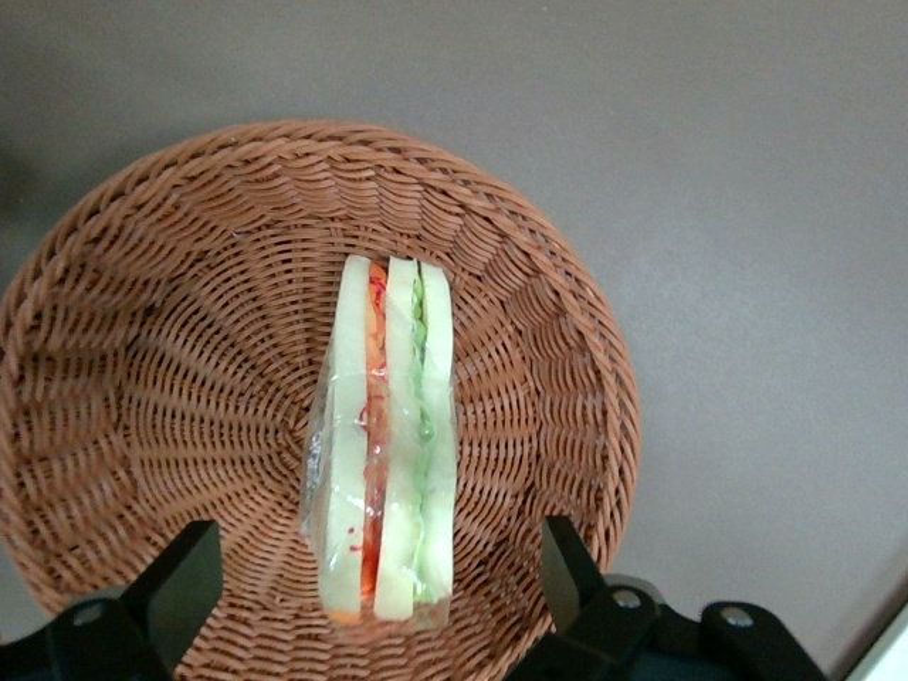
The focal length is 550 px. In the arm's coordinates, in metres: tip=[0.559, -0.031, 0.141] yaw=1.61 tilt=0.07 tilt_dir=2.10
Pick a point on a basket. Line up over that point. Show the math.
Basket: at (158, 356)
Where the gripper would land: (418, 483)
Offset right in the image: about -0.131 m
Offset up in the image: about 0.033 m
Image right, in the arm's axes = (cos(yaw), sin(yaw)) = (cos(1.61), sin(1.61)) = (-0.039, 0.999)
Image up, in the arm's axes = (-sin(yaw), cos(yaw)) = (-0.999, -0.039)
Move = offset right * image right + offset up * image up = -0.131 * (-0.039, 0.999) + 0.033 * (-0.999, -0.039) = (-0.028, -0.132) m
New position = tip + move = (0.559, -0.031) + (-0.028, -0.132) = (0.531, -0.163) m
Length of the move = sqrt((-0.028)^2 + (-0.132)^2) = 0.135 m
Already lined up (within 0.02 m)? 0.135 >= 0.02, so no
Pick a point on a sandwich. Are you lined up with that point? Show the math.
Sandwich: at (385, 451)
Where the gripper would land: (418, 483)
Offset right in the image: about -0.012 m
Offset up in the image: about 0.009 m
Image right, in the arm's axes = (cos(yaw), sin(yaw)) = (cos(1.61), sin(1.61)) = (-0.039, 0.999)
Image up, in the arm's axes = (-sin(yaw), cos(yaw)) = (-0.999, -0.039)
Move = offset right * image right + offset up * image up = -0.012 * (-0.039, 0.999) + 0.009 * (-0.999, -0.039) = (-0.009, -0.012) m
New position = tip + move = (0.559, -0.031) + (-0.009, -0.012) = (0.550, -0.043) m
Length of the move = sqrt((-0.009)^2 + (-0.012)^2) = 0.015 m
Lined up (within 0.02 m)? 0.015 < 0.02, so yes
